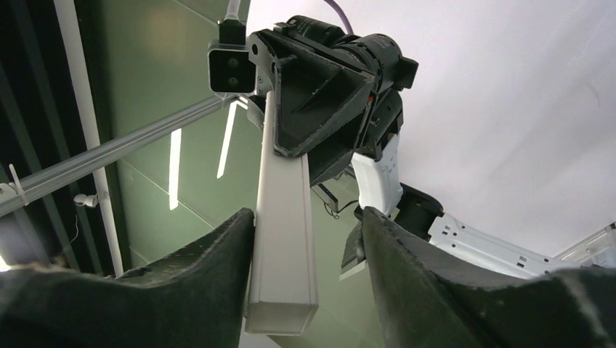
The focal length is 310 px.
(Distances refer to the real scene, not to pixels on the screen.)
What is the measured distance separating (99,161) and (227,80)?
473 mm

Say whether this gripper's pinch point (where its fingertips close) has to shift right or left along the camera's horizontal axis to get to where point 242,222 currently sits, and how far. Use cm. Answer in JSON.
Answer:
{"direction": "left", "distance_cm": 2.5}

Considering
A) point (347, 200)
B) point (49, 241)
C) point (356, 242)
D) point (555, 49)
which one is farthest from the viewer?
point (49, 241)

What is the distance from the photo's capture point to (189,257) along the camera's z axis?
0.273ft

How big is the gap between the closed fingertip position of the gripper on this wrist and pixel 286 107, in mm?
71

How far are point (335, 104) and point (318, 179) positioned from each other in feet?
0.17

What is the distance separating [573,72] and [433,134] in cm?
26.5

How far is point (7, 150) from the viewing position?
58.30 inches

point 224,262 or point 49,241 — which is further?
point 49,241

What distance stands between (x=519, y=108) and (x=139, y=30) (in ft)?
4.77

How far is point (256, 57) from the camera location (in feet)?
0.77

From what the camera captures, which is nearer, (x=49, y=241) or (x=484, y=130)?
(x=484, y=130)

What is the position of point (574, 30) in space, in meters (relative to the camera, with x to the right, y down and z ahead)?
(0.437, -0.240, 0.513)

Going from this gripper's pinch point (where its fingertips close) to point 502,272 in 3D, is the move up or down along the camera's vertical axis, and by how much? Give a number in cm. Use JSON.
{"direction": "down", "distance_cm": 12.0}

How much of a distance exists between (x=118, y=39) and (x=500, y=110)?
5.248 feet

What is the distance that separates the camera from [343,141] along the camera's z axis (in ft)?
0.73

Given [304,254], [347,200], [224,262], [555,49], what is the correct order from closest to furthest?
1. [224,262]
2. [304,254]
3. [555,49]
4. [347,200]

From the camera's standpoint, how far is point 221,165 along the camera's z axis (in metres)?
1.54

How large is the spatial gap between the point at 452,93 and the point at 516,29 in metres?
0.15

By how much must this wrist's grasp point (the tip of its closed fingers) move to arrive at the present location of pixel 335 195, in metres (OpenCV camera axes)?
(0.074, 0.043, 0.788)

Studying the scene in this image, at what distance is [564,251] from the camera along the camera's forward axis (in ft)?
2.29

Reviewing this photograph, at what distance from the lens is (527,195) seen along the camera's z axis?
0.68 m

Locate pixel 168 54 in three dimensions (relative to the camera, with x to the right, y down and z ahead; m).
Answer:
(-0.612, -0.519, 1.334)

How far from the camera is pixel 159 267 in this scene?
0.250 ft

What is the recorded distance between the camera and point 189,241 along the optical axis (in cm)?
211.3

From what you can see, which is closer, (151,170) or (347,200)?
(347,200)

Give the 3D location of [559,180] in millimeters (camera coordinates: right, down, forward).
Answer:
(512, 10, 634)
